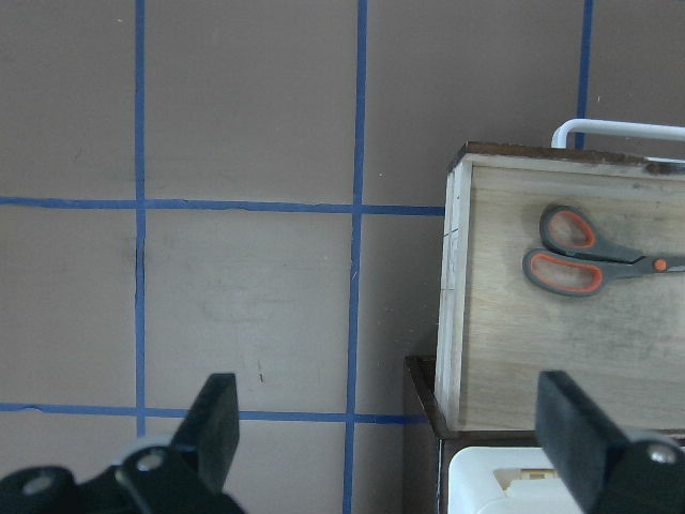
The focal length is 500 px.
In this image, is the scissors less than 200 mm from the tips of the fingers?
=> no
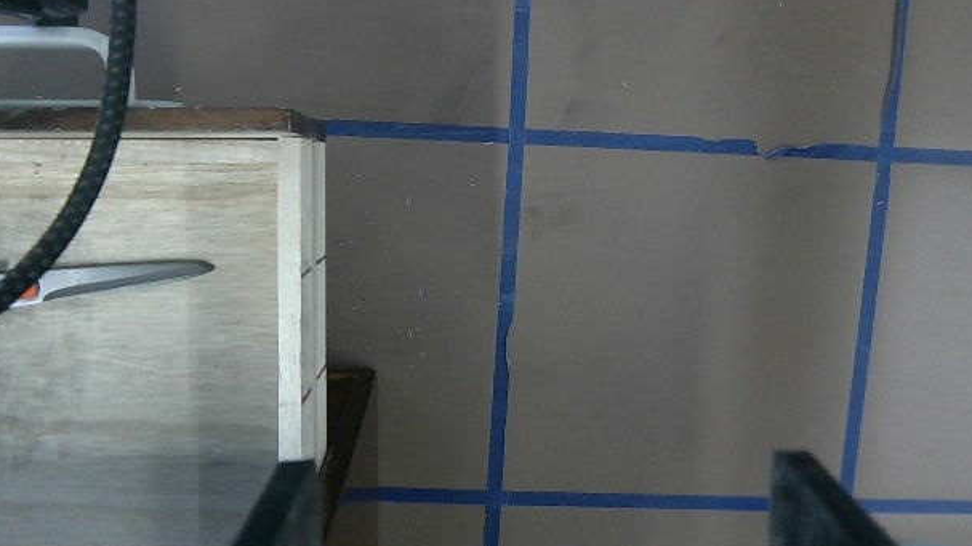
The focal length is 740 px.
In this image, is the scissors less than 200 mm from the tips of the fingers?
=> no
